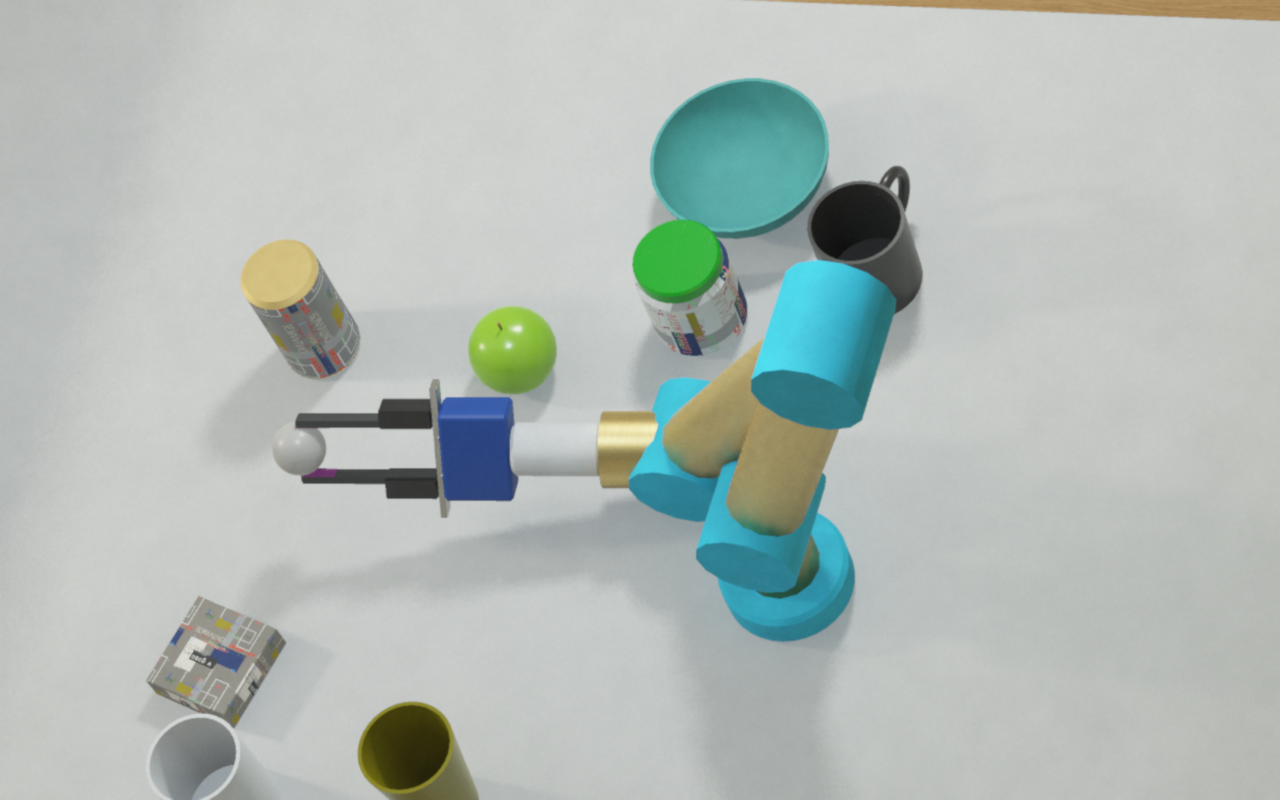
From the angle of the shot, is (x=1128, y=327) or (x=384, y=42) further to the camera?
(x=384, y=42)

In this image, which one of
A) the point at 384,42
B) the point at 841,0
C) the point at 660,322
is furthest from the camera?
the point at 841,0

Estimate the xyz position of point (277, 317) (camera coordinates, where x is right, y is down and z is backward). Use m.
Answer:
(-0.293, -0.067, -2.813)

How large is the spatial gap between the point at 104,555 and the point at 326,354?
0.808 feet

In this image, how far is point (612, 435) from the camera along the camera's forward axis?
2.695 metres

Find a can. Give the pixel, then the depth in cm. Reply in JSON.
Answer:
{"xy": [300, 309], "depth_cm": 280.9}

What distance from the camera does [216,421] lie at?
2.905m

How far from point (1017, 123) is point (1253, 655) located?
1.720 ft

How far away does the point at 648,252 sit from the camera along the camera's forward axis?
2768 millimetres

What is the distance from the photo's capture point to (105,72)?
10.246 ft

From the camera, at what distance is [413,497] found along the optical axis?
9.019ft

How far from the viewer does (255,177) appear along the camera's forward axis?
3023 millimetres

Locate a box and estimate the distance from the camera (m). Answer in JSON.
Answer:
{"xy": [216, 661], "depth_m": 2.758}

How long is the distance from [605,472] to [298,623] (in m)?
0.290

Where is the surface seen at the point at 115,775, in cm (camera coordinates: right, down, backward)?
(-41.6, 29.8, -275.9)

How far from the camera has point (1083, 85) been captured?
2.865 metres

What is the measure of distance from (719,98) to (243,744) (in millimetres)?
677

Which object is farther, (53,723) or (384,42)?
(384,42)

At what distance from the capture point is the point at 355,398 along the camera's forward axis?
9.459ft
